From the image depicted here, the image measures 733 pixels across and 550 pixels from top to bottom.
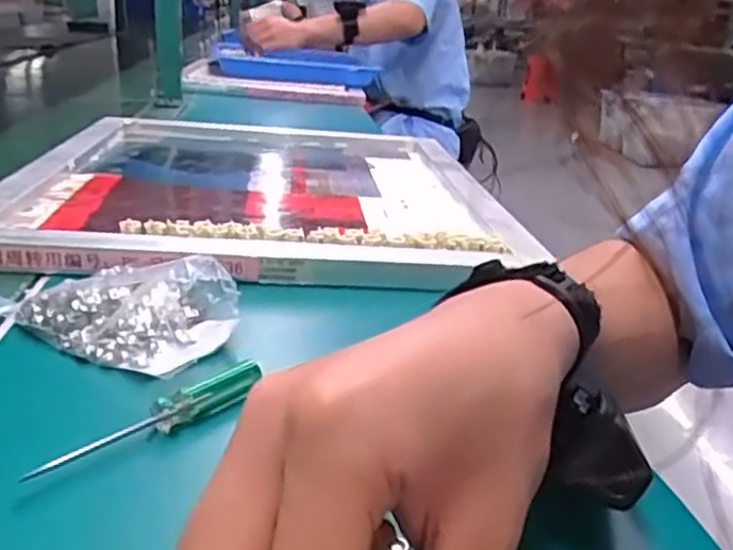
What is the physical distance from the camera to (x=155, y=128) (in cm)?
90.2

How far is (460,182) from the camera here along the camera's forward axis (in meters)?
0.73

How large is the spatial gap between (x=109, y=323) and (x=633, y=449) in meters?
0.27

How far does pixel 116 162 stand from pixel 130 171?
24mm

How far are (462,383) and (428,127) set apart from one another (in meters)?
1.65

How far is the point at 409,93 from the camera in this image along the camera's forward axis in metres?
1.70

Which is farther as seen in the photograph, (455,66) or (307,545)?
(455,66)

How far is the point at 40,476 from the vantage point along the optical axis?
28.0cm

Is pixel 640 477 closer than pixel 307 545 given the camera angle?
No

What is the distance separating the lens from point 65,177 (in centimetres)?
65.2

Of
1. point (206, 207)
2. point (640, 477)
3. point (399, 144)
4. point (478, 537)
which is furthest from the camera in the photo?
point (399, 144)

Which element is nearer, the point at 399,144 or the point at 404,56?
the point at 399,144

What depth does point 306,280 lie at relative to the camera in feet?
1.63

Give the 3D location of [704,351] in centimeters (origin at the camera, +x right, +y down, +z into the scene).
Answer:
(16.8, 3.8, 36.9)

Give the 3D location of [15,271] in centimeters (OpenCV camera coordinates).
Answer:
(-21.8, -0.2, 47.4)

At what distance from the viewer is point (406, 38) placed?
1.61 m

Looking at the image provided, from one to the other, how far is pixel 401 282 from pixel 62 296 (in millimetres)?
209

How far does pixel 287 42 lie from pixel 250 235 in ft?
3.51

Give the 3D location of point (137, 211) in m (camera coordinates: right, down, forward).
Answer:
(-0.186, -0.052, 0.618)

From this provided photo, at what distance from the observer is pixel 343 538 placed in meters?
0.17

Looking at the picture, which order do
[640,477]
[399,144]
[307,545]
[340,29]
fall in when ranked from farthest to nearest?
[340,29] > [399,144] > [640,477] > [307,545]

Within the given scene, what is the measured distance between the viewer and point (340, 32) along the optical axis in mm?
1556

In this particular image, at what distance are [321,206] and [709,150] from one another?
14.62 inches
